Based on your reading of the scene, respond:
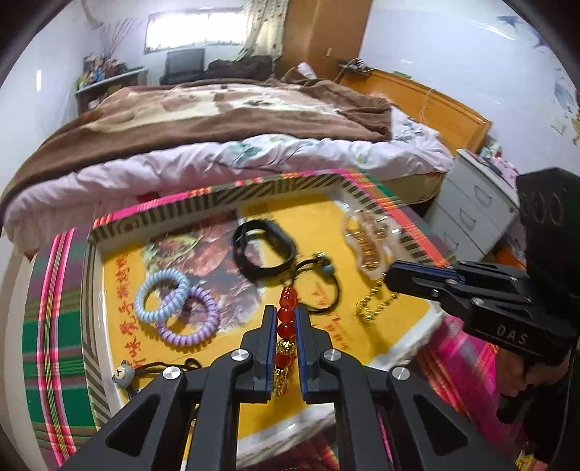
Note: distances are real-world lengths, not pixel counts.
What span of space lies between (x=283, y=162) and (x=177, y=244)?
0.401m

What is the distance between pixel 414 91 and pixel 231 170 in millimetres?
1533

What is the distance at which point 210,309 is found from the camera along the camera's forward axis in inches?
6.42

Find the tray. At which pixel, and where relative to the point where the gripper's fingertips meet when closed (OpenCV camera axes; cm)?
(218, 197), offset (-7.6, -9.6, 10.1)

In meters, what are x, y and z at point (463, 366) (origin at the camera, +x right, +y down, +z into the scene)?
(0.195, 0.125, 0.164)

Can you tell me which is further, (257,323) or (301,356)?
(257,323)

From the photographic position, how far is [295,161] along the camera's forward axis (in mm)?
541

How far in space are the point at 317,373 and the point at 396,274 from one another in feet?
0.317

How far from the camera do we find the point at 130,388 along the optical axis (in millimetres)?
113

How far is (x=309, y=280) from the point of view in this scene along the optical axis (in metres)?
0.207

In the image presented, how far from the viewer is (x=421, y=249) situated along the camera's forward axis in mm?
219

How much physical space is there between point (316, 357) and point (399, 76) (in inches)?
76.36

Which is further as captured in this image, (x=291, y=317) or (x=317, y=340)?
(x=291, y=317)

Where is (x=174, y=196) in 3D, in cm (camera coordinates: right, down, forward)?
(-12.4, -6.2, 21.7)

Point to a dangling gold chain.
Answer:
(373, 304)

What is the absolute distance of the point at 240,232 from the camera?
0.706 ft

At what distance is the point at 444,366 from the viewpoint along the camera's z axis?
0.164m

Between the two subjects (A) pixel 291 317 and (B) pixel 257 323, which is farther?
(B) pixel 257 323

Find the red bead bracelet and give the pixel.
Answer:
(289,300)

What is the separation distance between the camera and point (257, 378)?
7.2 cm
